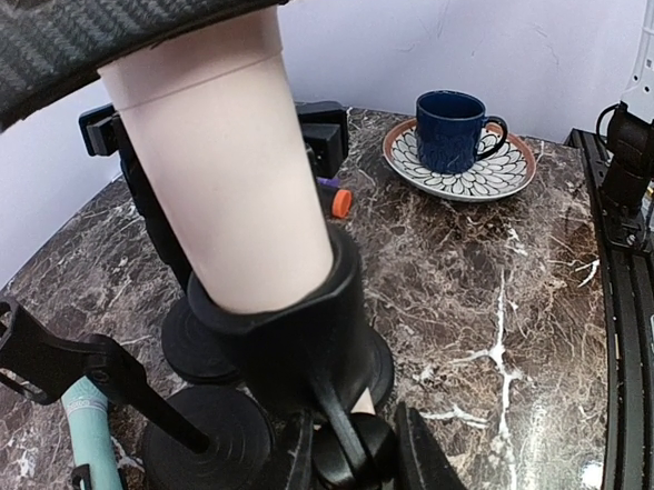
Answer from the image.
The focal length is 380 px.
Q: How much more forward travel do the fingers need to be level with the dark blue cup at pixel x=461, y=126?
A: 14.9in.
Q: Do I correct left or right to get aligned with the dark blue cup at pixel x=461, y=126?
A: Pretty sure it's right.
